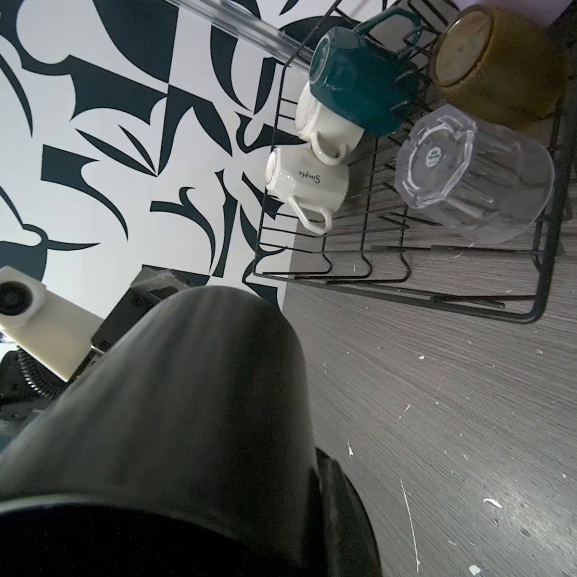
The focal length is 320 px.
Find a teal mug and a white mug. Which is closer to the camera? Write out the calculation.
Teal mug: at (362, 82), depth ~ 34.8 cm
White mug: at (307, 183), depth ~ 45.8 cm
Comparison: 34.8 < 45.8
Closer: teal mug
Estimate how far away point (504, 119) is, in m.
0.246
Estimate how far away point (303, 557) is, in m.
0.061
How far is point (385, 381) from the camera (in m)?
0.403
